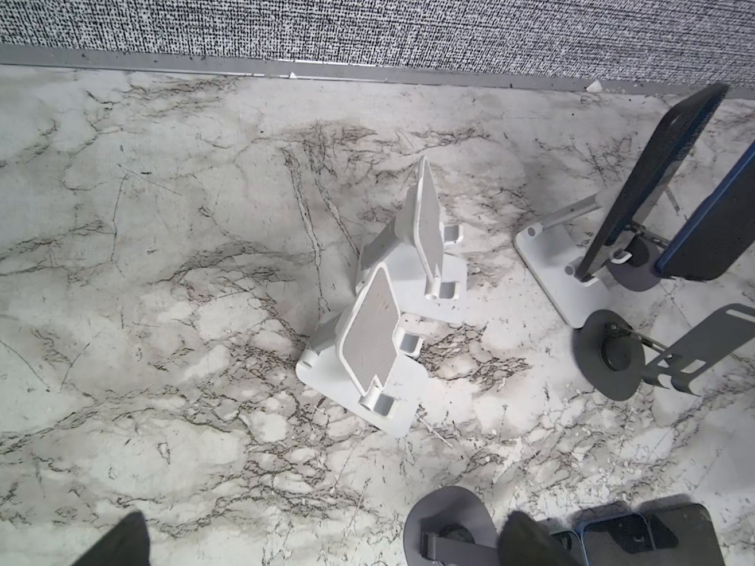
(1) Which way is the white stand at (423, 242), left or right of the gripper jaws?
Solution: Should be right.
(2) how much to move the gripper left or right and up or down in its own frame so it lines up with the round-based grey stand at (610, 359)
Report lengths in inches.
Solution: You'd move 11.5 in to the right and 4.8 in down.
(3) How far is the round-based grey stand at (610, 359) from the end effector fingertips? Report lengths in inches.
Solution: Looks like 16.1 in.
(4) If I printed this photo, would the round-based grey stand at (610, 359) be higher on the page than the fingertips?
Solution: Yes.
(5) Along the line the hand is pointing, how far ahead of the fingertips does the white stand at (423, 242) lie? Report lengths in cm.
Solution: It's 19.3 cm.
